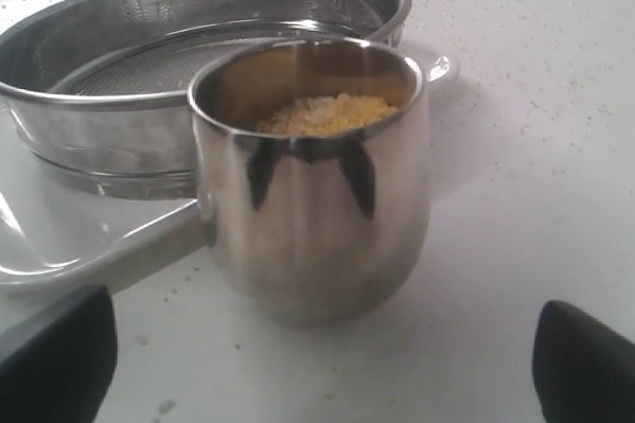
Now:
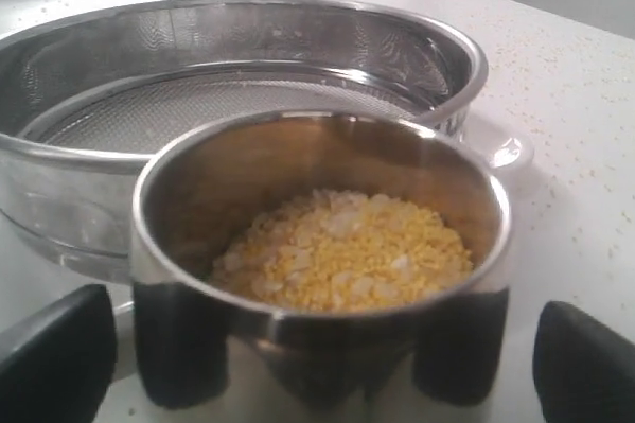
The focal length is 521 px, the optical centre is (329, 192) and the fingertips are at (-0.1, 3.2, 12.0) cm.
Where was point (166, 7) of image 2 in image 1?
out of view
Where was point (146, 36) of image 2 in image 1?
[120, 14]
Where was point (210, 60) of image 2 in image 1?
[179, 29]
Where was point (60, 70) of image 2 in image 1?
[58, 51]
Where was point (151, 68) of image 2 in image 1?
[128, 41]
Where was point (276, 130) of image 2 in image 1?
[268, 57]
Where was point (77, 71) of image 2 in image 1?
[71, 50]
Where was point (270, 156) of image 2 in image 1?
[266, 76]
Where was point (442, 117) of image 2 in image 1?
[379, 38]
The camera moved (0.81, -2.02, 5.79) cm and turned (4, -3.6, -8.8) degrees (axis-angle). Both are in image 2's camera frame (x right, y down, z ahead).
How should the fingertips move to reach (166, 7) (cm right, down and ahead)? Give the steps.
In image 1: out of view, so can't triangulate
Depth by eye: about 30.0 cm
Right of the camera: about -9.2 cm
Down from the camera: about -10.5 cm
Offset = (right, down, depth) - fingertips = (-9.2, -10.5, 30.0) - (-0.1, 3.2, 12.0) = (-9.1, -13.7, 18.0) cm
Would closing now pinch that exact spot? no
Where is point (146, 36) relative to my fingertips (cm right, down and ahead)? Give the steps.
In image 1: (120, 14)
Lens distortion: small
Corrected for the turn = (120, 14) rotated by (-4, 3.6, 8.8) degrees = (187, 31)
Disparity in x = 187 - 146 = 41 px
Pixels from centre = 187 - 329 = -142 px
Depth = (focal length * move right - pixels from centre * move ahead) / disparity = (521 * 0.81 - (-142) * 5.79) / 41 = (422.01 - (-822.18)) / 41 = 1244.19 / 41 = 30.3 cm
Right of the camera = (x - centre x) * depth / focal length = (146 - 329) * 30.3 / 521 = -10.6 cm
Down from the camera = (y - centre y) * depth / focal length = (36 - 192) * 30.3 / 521 = -9.1 cm
Offset = (right, down, depth) - fingertips = (-10.6, -9.1, 30.3) - (-0.1, 3.2, 12.0) = (-10.5, -12.3, 18.3) cm
Would closing now pinch that exact spot? no
